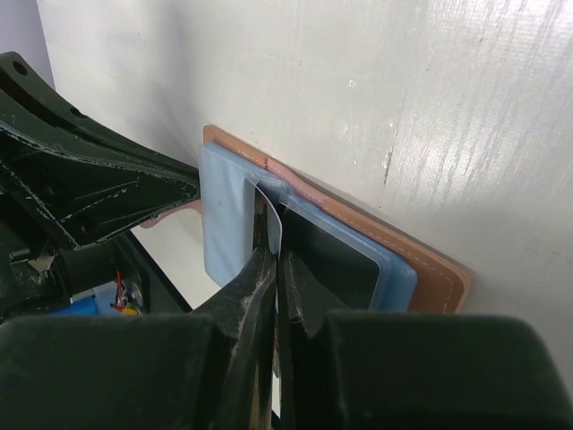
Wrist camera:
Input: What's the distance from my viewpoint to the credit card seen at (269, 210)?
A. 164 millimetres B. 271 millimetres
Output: A.
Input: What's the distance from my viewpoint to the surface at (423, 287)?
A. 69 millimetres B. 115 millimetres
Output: B.
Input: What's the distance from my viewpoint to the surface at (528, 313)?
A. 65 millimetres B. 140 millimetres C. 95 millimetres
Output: C.
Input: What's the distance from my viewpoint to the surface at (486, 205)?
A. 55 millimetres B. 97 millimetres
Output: B.
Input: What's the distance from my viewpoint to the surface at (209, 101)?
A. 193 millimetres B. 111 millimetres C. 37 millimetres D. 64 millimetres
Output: A.
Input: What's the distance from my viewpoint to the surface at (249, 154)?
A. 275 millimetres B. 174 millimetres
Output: B.
